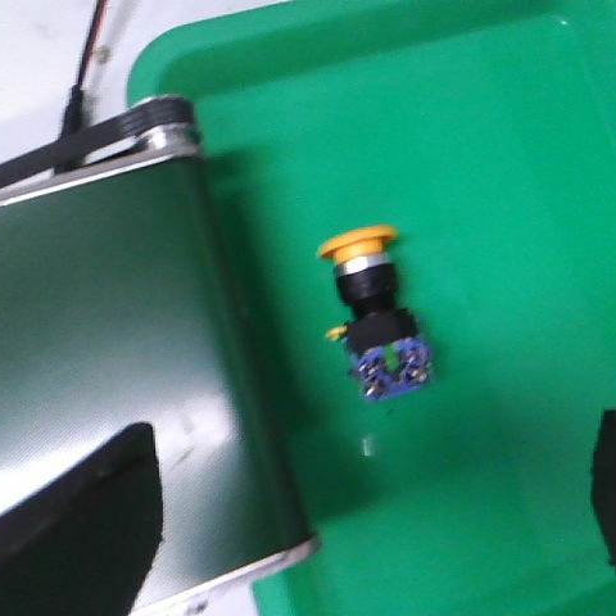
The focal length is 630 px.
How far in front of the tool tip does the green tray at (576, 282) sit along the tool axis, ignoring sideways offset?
Roughly 21.7 cm.
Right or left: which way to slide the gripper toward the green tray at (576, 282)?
Easy: right.
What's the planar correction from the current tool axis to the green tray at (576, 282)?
Go 10.2 cm right and 4.1 cm down.
